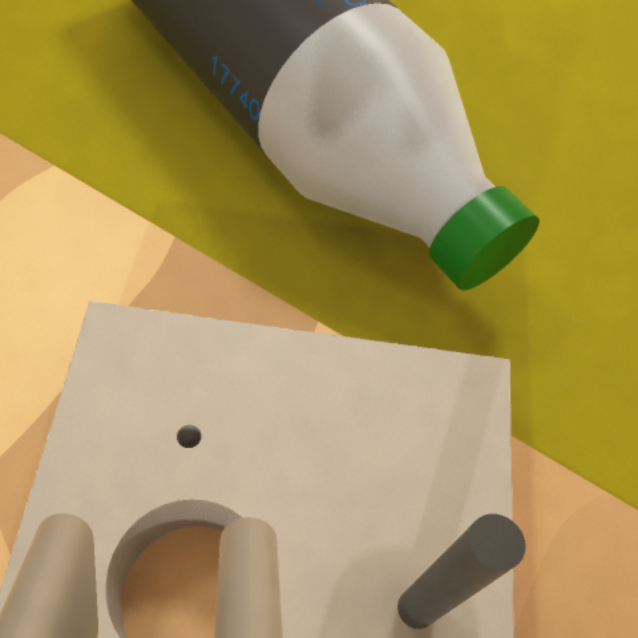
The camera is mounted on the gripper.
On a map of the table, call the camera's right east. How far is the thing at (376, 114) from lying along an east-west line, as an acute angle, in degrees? 54 degrees
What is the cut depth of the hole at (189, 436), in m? 0.012m
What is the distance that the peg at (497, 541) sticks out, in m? 0.066m
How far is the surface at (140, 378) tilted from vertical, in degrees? 90 degrees
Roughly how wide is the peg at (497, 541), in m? 0.009m
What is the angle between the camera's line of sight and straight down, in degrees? 30 degrees
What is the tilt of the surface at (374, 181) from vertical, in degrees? 21 degrees
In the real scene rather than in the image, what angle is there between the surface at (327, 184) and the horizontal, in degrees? 89 degrees
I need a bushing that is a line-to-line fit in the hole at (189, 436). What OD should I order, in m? 0.007m
